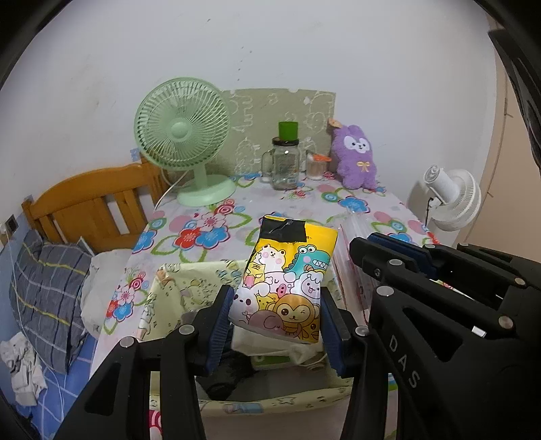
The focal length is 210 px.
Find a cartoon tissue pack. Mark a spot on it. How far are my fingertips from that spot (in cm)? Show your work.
Where the fingertips would meet: pixel (272, 290), depth ~ 13.1 cm
Cartoon tissue pack: pixel (277, 301), depth ~ 10.7 cm
Forward = object depth - fingertip depth = 10.7 - 13.1 = -2.4 cm
Right of the fingertips ~ 0.3 cm
Down from the fingertips ~ 0.0 cm
Distance = sqrt(forward**2 + right**2 + down**2) = sqrt((-2.4)**2 + 0.3**2 + 0.0**2) = 2.4 cm
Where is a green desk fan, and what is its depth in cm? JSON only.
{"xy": [183, 118], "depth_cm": 33.6}
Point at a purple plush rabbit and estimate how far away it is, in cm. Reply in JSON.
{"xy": [350, 147], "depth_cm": 55.4}
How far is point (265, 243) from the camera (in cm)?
12.7
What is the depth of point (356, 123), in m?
0.59
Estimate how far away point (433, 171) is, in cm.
60.5
